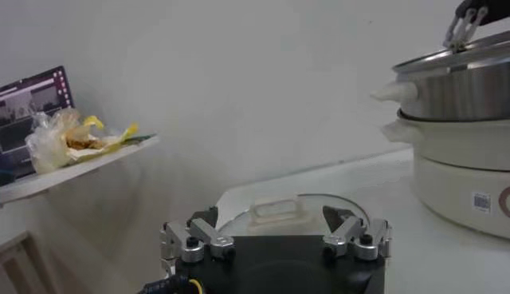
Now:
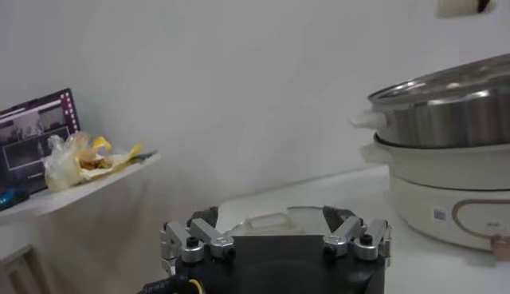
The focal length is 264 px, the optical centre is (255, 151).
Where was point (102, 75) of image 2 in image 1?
[98, 53]
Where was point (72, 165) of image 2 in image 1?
[58, 144]
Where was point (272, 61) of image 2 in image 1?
[281, 37]
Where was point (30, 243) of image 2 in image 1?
[28, 229]
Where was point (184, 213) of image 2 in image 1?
[185, 201]
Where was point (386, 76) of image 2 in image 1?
[406, 52]
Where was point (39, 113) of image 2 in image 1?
[31, 92]
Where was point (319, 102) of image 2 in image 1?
[332, 82]
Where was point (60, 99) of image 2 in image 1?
[53, 78]
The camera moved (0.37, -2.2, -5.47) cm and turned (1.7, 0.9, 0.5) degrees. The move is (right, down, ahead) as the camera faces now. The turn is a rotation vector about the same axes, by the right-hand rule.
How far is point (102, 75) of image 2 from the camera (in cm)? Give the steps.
In image 1: (98, 53)
Lens distortion: small
Without the rotation = (98, 53) rotated by (-1.7, -0.9, -0.5) degrees = (93, 62)
Parallax in y = 62 − 75 = -13 px
Pixels from centre = 62 − 151 = -89 px
Depth = (focal length × move down − pixels from centre × move ahead) ÷ parallax = (264 × (-2.2) − (-89) × (-5.47)) ÷ (-13) = (-580.8 − 486.83) ÷ (-13) = -1067.63 ÷ (-13) = 82.1 cm
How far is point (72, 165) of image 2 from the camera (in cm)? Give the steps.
In image 1: (58, 144)
Lens distortion: small
Without the rotation = (58, 144) rotated by (-1.7, -0.9, -0.5) degrees = (51, 154)
Parallax in x = 51 − 72 = -21 px
Pixels from centre = 51 − 255 = -204 px
Depth = (focal length × move right − pixels from centre × move ahead) ÷ parallax = (264 × 0.37 − (-204) × (-5.47)) ÷ (-21) = (97.68 − 1115.88) ÷ (-21) = -1018.2 ÷ (-21) = 48.5 cm
